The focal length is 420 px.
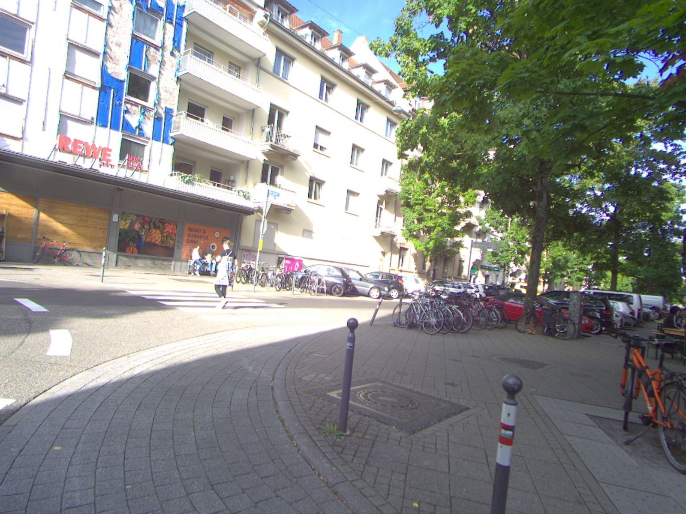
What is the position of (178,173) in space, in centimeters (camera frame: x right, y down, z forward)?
(-765, -372, 1960)

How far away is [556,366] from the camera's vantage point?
7.96 metres

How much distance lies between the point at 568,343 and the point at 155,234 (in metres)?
17.3

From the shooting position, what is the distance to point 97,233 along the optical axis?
17769 mm

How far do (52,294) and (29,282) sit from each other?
2376 millimetres

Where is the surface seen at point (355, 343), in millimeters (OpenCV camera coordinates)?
(239, 1607, 8134)

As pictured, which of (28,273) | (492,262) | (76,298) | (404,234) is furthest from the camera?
(492,262)

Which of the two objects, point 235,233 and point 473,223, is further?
point 473,223

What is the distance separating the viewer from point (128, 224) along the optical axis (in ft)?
61.5

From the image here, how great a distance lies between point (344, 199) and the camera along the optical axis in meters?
30.5

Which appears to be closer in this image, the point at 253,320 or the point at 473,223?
the point at 253,320

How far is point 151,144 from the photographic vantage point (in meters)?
19.5

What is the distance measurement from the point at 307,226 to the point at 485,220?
79.8 feet

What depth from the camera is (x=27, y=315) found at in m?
6.95

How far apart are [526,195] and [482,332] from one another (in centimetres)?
643

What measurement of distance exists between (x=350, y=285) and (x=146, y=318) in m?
13.9

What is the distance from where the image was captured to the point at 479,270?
5126 centimetres

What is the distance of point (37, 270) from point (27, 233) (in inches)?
132

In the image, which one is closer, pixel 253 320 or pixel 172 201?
pixel 253 320

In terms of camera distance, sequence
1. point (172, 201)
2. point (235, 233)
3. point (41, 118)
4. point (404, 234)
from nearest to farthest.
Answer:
point (41, 118)
point (172, 201)
point (235, 233)
point (404, 234)

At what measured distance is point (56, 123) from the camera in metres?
16.4

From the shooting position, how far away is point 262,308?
39.7 feet

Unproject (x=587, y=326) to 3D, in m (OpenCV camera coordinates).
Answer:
(8.73, 2.38, 15.26)
